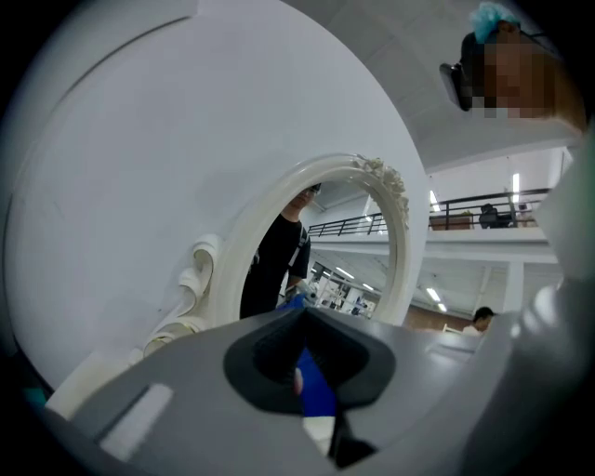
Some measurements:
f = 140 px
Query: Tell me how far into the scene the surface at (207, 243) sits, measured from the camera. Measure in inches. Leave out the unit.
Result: 7.3
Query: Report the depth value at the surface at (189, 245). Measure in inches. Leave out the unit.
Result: 7.7
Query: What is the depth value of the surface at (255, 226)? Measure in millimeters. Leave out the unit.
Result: 212
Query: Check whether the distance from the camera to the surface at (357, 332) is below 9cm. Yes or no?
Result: Yes.
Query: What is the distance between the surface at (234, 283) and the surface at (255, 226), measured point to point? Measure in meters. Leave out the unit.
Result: 0.093
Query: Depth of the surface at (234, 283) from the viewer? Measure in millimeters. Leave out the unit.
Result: 197
